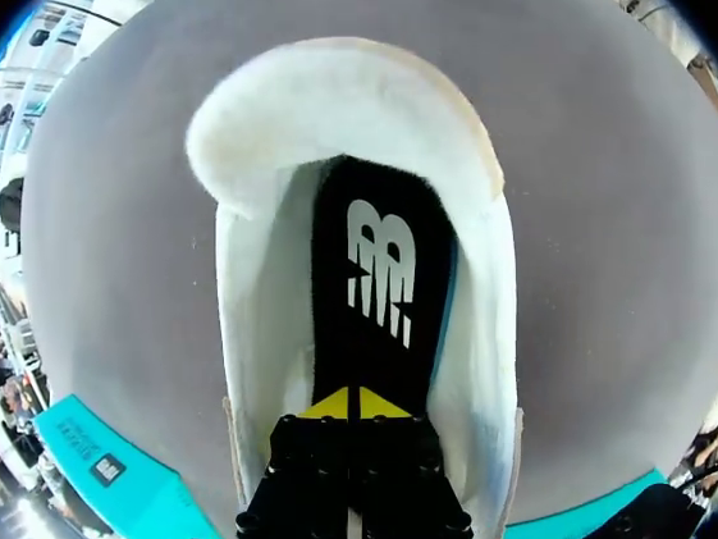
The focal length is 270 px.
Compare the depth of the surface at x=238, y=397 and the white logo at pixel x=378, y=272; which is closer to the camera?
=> surface at x=238, y=397
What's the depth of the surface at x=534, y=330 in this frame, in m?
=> 0.142
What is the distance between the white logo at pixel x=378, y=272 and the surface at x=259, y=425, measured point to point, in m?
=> 0.073
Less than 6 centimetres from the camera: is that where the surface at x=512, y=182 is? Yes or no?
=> no
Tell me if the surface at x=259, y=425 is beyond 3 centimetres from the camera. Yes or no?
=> yes
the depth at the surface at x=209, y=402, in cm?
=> 18.5
